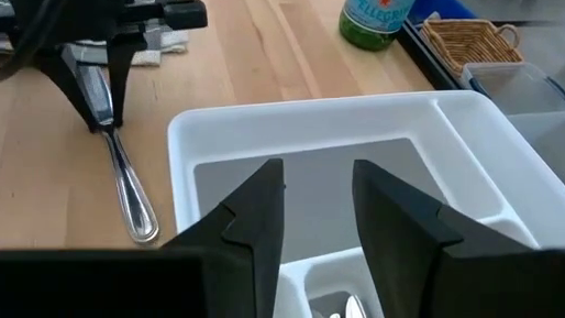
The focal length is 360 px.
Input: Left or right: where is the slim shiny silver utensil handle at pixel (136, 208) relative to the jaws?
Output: left
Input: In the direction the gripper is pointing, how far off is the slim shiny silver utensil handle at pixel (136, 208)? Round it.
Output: Estimated 13 centimetres.
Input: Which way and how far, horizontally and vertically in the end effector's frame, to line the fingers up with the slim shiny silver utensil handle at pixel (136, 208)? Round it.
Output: It's 12 centimetres to the left and 9 centimetres down in the gripper's frame.
